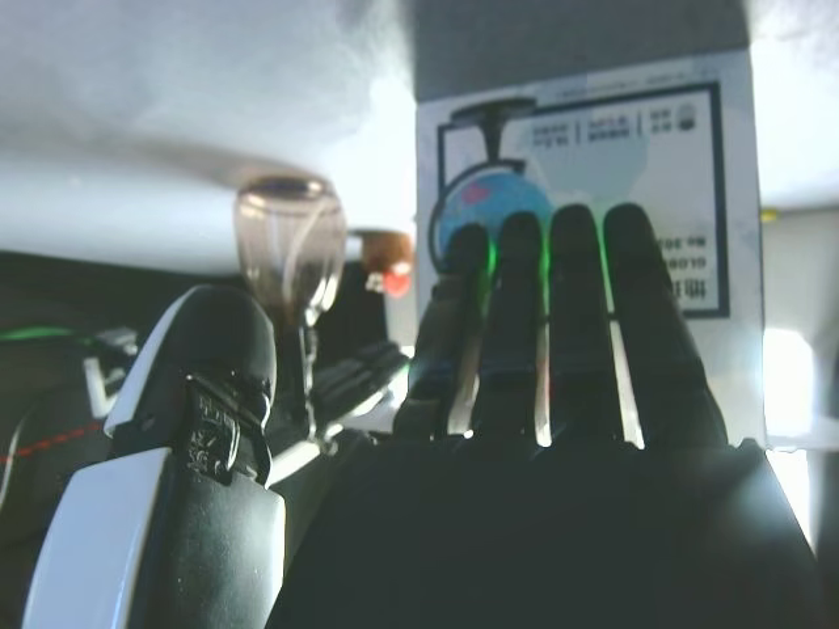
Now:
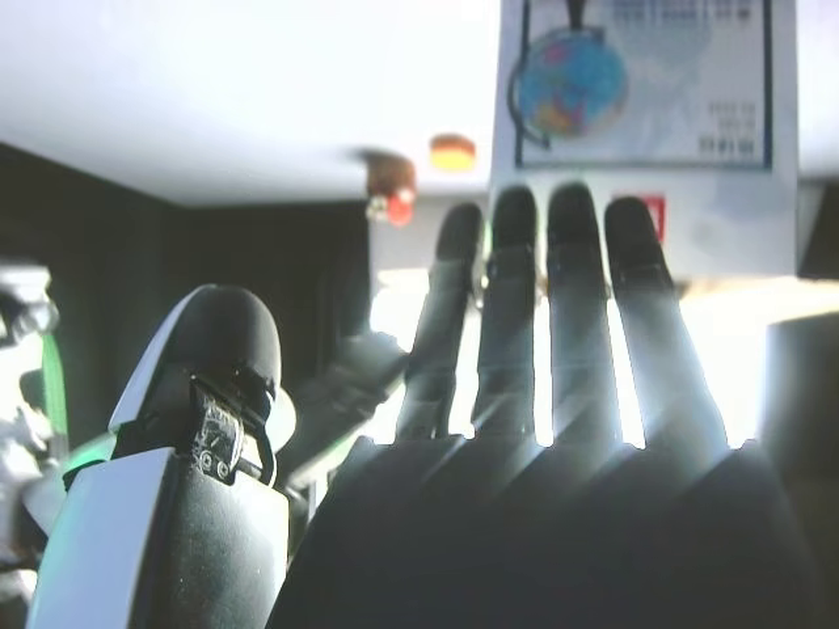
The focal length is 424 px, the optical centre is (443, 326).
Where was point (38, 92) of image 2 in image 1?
[49, 216]
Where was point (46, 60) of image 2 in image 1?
[45, 197]
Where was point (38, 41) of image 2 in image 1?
[31, 186]
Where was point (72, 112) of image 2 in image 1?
[85, 225]
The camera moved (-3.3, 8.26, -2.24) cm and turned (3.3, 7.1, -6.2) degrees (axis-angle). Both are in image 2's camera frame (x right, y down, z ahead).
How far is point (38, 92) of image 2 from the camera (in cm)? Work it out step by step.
In image 1: (49, 216)
Lens distortion: too large to triangulate
Depth ≈ 34.6 cm
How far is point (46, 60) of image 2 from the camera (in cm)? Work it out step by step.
In image 1: (45, 197)
Lens distortion: too large to triangulate
Depth ≈ 30.4 cm
